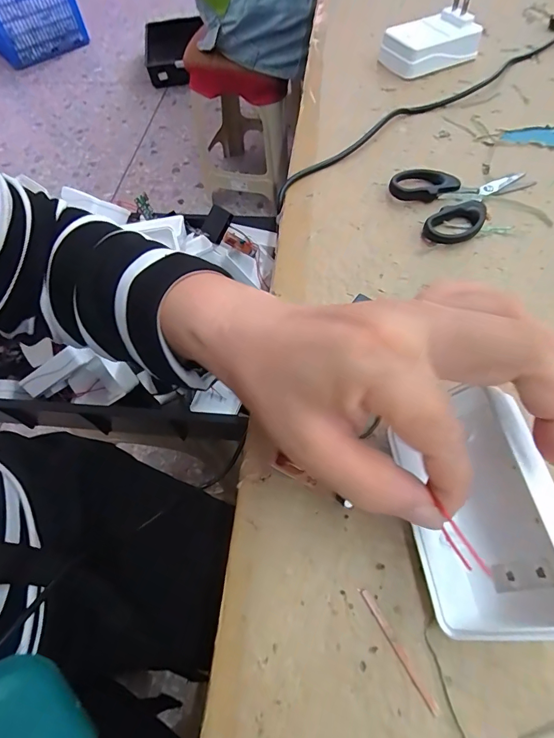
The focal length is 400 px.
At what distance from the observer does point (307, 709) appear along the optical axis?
0.16m

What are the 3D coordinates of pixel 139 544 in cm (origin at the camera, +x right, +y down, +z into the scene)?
(-11.7, 15.0, 34.6)

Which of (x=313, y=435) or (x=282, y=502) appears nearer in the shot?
(x=313, y=435)

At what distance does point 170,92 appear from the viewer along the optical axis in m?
1.91

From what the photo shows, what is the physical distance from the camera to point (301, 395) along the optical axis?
0.464 ft

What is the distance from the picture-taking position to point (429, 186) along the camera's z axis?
295 mm

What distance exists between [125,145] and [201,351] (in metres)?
2.01

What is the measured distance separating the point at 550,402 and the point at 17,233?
27.9cm

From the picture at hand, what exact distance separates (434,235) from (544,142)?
16.7 cm

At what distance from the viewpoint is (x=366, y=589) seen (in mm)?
177

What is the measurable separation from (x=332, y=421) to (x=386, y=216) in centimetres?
21.0

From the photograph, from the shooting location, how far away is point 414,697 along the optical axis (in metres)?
0.16

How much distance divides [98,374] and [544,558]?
476mm

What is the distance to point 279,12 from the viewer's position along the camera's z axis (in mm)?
889

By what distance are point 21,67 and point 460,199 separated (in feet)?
9.11

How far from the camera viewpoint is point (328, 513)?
19.3cm

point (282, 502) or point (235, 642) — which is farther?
point (282, 502)

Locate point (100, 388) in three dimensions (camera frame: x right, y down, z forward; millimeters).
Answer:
(-222, 25, 505)

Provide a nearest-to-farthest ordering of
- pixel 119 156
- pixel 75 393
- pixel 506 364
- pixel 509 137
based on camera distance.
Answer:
1. pixel 506 364
2. pixel 509 137
3. pixel 75 393
4. pixel 119 156

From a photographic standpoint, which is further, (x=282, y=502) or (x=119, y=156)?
(x=119, y=156)

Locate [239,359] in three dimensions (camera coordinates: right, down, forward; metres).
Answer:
(-0.015, -0.004, 0.158)

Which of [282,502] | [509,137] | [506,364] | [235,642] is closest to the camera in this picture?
[506,364]

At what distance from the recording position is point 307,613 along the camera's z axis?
0.17 m
